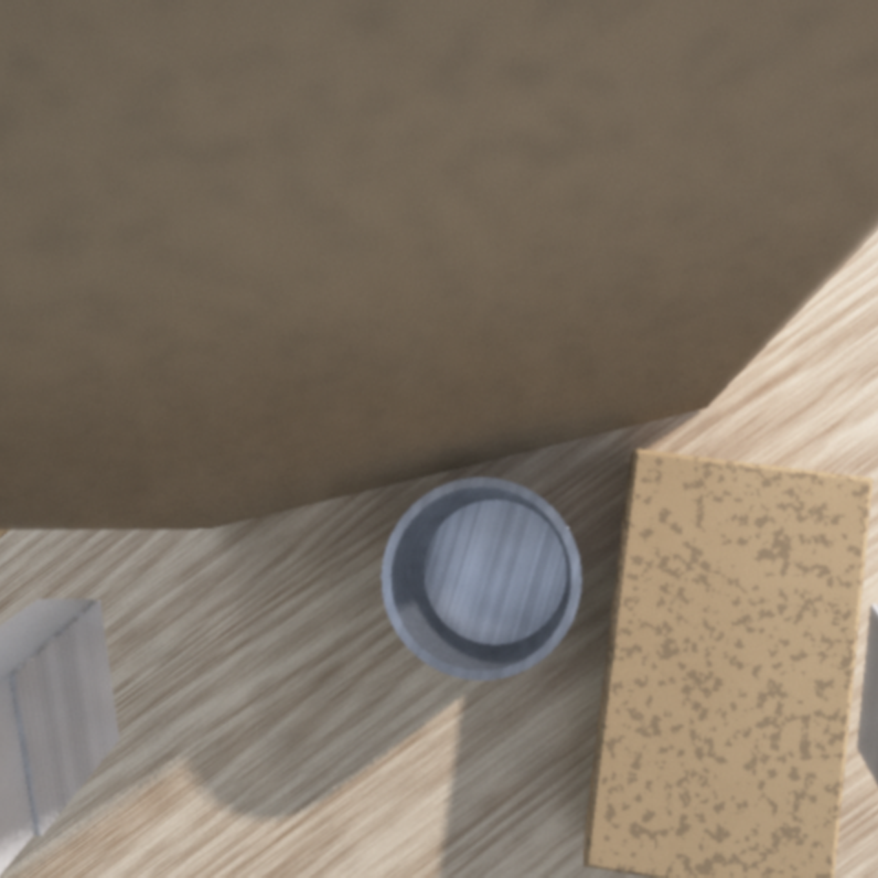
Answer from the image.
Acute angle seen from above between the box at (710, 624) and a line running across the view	82°
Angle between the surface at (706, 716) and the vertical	90°
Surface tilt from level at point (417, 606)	85°
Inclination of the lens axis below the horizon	79°
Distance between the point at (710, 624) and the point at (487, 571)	2 in
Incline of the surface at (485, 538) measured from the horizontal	0°
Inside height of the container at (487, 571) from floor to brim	1 in
